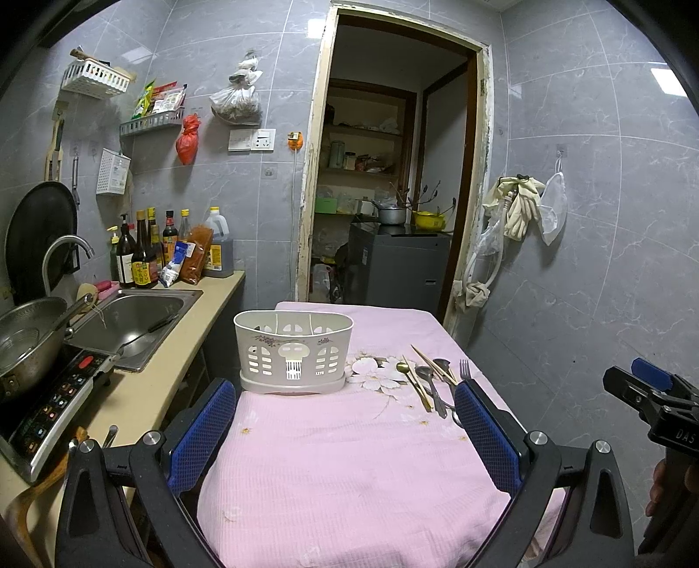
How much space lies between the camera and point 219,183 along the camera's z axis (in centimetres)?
84.7

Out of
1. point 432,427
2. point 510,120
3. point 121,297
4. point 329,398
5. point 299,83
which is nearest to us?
point 432,427

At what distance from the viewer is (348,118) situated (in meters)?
1.920

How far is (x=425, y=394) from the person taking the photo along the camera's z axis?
1.481ft

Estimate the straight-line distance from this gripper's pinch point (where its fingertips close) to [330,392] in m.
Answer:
0.348

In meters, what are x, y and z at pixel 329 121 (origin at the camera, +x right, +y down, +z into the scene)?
(-0.131, -1.524, 1.871)

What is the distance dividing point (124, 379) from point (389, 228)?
151.4 centimetres

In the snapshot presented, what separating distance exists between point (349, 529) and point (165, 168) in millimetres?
1186

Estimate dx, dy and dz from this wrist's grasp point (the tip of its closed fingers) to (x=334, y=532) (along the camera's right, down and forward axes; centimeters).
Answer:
(-1.2, 21.6, 8.7)

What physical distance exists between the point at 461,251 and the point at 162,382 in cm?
119.7

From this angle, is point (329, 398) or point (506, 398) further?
point (506, 398)

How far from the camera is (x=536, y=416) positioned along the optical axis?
0.752 m

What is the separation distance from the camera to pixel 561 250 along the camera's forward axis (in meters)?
0.694

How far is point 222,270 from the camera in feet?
2.888

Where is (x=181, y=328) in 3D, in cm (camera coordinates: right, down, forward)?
(-39.3, 5.8, 56.0)

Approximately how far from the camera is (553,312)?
736mm

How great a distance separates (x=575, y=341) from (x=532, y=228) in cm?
46.2

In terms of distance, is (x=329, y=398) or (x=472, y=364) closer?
(x=329, y=398)

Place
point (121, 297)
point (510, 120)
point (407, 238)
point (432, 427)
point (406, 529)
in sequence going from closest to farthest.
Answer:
point (406, 529) → point (432, 427) → point (121, 297) → point (510, 120) → point (407, 238)

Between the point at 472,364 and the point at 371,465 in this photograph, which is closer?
the point at 371,465

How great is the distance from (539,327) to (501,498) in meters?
0.773

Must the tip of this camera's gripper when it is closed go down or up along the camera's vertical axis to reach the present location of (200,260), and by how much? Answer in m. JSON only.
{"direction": "up", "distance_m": 0.185}

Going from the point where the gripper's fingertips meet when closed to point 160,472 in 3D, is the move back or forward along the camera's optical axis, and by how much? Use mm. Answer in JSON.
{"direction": "back", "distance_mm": 81}

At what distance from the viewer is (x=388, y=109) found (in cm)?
191.1

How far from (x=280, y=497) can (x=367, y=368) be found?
31.5 centimetres

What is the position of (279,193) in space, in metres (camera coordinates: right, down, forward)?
(-0.241, -0.404, 0.905)

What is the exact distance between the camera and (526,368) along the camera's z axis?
0.852 m
